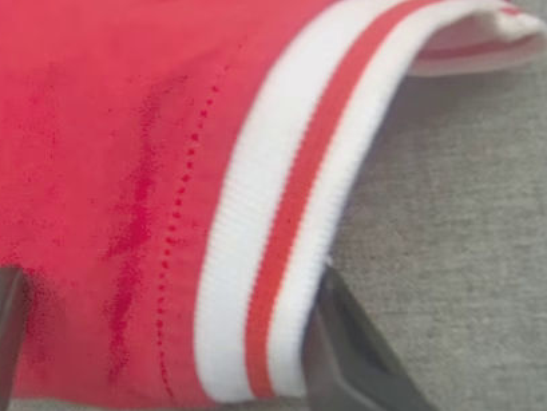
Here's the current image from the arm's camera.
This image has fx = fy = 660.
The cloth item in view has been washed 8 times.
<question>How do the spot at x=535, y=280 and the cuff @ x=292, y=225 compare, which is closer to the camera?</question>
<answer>the cuff @ x=292, y=225</answer>
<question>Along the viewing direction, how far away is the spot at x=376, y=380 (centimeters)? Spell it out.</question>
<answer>eight centimetres</answer>
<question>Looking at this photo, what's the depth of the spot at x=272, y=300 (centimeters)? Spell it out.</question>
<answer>nine centimetres</answer>
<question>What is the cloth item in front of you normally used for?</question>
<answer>It is normally worn as clothing.</answer>
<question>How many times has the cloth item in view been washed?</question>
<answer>8 times</answer>
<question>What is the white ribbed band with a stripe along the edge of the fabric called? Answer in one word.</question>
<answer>Cuff</answer>
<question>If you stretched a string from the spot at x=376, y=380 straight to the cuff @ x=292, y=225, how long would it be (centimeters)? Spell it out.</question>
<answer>two centimetres</answer>
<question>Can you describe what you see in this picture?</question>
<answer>I see part of a red garment with a white ribbed band that has a red stripe, lying on a gray woven surface, with dark gripper fingers at the lower edges.</answer>
